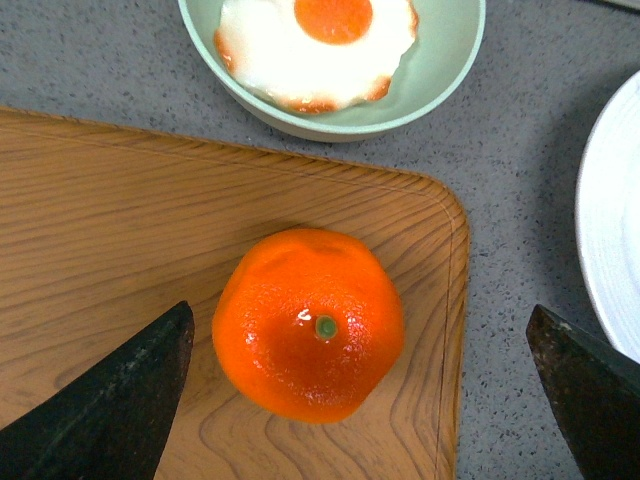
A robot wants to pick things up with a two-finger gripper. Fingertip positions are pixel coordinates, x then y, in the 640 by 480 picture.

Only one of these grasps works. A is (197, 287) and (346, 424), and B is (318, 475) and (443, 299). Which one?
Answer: A

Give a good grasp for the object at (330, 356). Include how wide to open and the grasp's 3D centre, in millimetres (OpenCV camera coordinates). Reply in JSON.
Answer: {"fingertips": [[256, 420], [346, 217]], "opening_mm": 90, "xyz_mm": [-7, 28, 164]}

